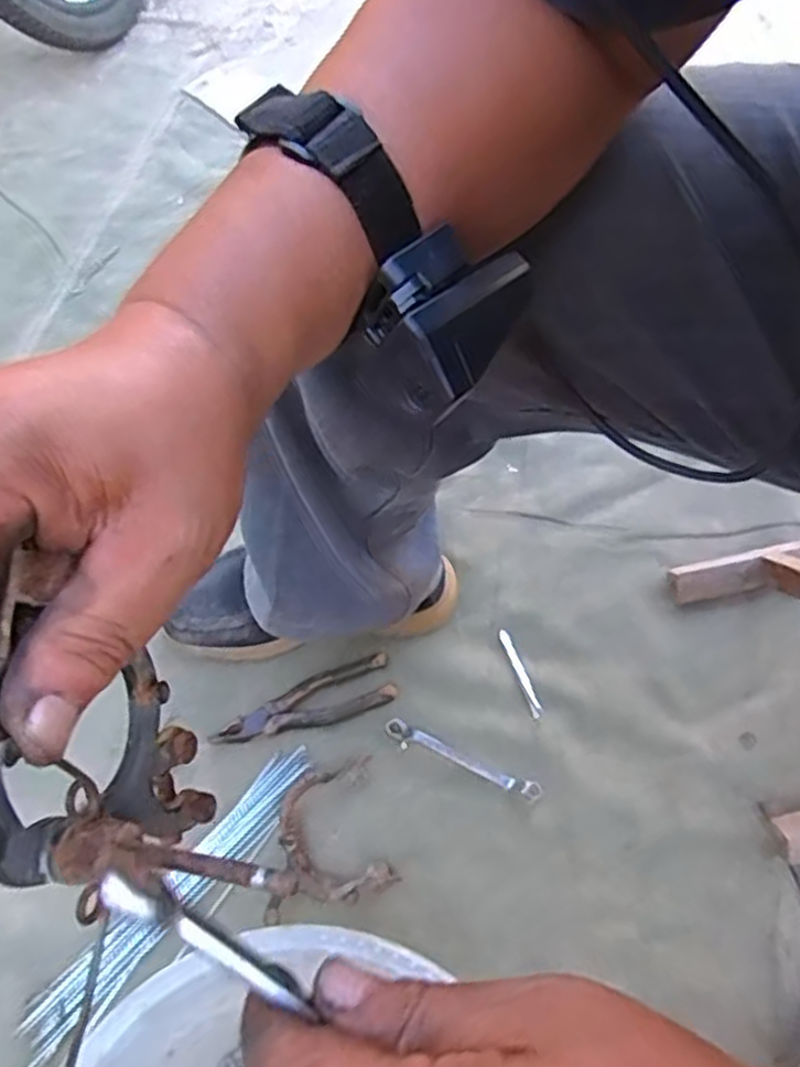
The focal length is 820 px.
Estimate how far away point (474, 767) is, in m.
0.71
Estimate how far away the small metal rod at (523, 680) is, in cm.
74.7
